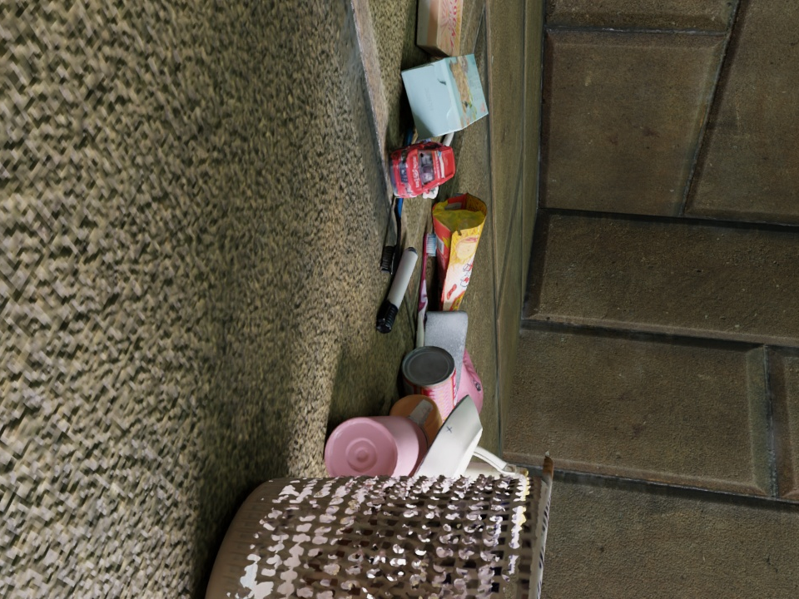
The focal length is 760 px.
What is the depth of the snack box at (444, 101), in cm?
85.9
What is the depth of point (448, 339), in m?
1.04
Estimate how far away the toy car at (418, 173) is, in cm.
79.4
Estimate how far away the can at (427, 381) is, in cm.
95.1
